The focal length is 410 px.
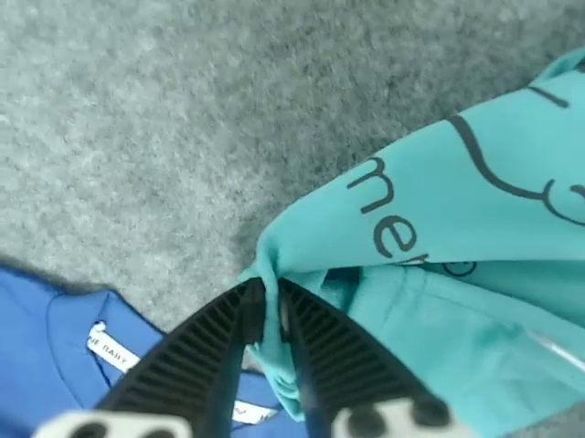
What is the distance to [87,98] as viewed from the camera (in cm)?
15.7

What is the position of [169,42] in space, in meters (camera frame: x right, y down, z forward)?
(-0.044, -0.064, 0.150)

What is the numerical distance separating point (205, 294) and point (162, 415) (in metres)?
0.101

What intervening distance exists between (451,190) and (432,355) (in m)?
0.061

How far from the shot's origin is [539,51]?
14.4 cm

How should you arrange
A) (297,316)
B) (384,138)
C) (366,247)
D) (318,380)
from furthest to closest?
(384,138)
(366,247)
(297,316)
(318,380)

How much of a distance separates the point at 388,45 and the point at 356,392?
0.384 feet

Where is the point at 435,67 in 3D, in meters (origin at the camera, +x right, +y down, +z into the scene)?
(0.052, -0.054, 0.147)

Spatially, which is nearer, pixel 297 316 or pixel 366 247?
pixel 297 316

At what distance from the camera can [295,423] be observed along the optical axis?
0.191 m

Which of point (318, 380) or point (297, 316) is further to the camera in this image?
point (297, 316)

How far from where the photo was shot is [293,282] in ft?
0.460

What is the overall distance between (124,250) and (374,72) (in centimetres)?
12.3

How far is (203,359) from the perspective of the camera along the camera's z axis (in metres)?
0.095

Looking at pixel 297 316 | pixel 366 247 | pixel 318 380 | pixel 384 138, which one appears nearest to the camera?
pixel 318 380

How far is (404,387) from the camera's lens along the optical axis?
0.085m

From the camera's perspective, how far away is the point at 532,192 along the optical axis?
129 millimetres

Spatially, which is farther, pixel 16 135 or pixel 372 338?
pixel 16 135

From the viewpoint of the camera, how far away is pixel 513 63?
0.146m

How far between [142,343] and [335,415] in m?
0.133

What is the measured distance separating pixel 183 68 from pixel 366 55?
6.7 cm

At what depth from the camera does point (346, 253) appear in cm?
13.5

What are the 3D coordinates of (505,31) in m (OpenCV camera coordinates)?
(0.074, -0.065, 0.143)
